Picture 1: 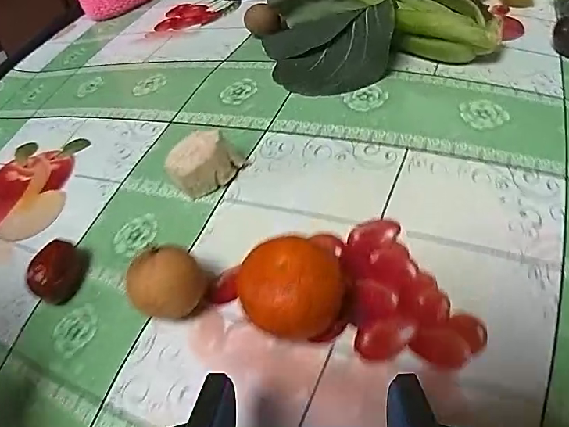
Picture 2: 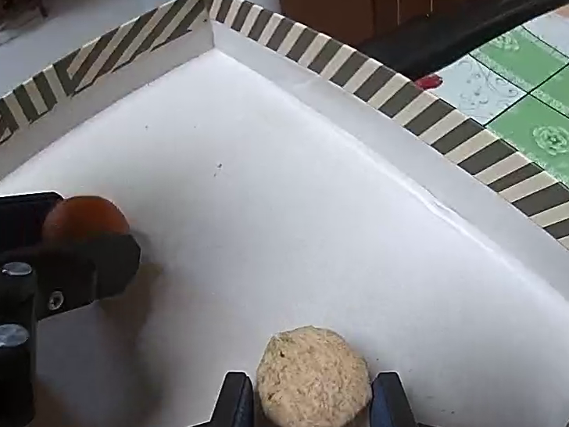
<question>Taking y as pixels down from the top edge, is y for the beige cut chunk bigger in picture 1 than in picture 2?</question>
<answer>No</answer>
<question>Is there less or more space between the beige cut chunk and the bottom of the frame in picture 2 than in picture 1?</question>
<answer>Less</answer>
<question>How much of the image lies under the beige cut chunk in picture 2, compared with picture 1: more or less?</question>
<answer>Less</answer>
